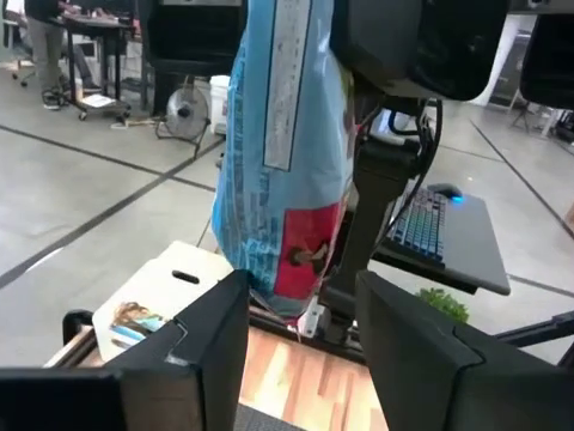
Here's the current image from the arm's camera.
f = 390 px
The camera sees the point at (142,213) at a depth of 2.6 m.
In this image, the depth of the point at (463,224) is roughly 1.1 m.
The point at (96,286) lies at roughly 1.9 m from the camera.
